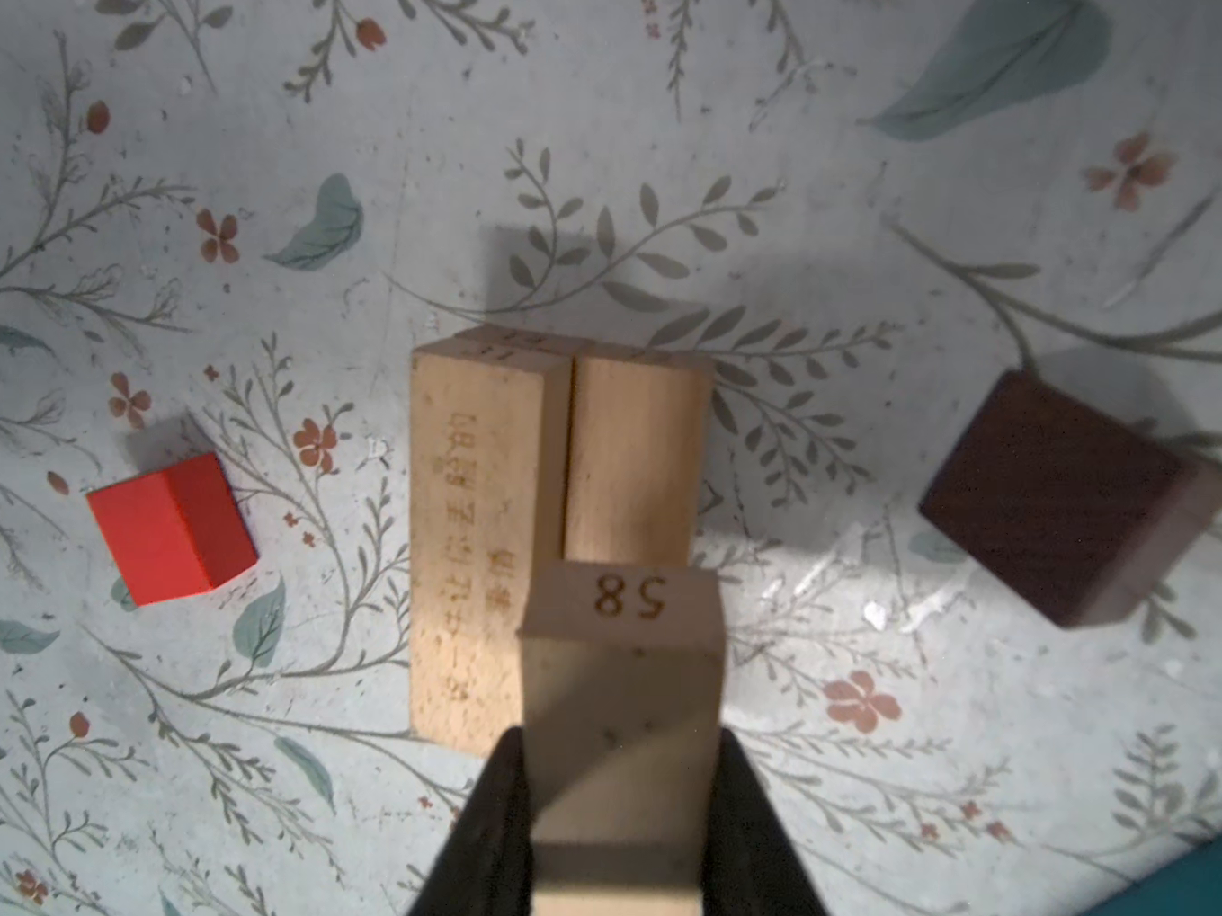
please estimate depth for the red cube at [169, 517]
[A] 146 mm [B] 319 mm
A
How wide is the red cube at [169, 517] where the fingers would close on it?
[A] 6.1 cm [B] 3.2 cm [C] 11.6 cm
B
